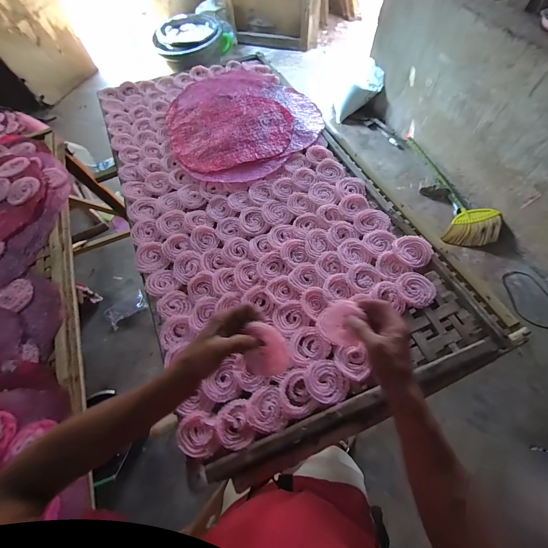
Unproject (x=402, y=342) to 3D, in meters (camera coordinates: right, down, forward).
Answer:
(0.179, 0.096, 0.360)

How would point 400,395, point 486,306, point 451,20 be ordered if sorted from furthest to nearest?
point 451,20
point 486,306
point 400,395

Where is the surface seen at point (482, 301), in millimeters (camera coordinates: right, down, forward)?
(435, 58, 536)

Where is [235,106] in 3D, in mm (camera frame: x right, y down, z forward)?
(-120, -521, 801)

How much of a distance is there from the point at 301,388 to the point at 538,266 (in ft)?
5.475

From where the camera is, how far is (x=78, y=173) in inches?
34.57

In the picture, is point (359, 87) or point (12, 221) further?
point (359, 87)

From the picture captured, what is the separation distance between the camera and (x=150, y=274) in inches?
22.66

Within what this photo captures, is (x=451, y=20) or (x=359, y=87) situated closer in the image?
(x=451, y=20)

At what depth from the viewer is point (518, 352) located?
4.205 feet

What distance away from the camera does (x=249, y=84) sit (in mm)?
840

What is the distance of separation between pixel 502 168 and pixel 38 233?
198.4cm

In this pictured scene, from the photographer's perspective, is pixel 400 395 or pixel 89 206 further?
pixel 89 206

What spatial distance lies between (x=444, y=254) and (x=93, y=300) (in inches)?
65.71

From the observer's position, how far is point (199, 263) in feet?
1.945

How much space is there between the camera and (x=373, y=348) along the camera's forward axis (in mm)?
360

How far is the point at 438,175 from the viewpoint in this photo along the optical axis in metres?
1.695

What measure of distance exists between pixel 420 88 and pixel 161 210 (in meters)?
1.839

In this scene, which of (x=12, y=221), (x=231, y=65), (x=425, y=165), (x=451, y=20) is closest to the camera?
(x=12, y=221)

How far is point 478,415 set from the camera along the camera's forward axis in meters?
1.142

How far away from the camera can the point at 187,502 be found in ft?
3.688

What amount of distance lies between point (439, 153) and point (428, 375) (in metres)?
1.704

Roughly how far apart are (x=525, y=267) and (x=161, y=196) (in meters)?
1.854
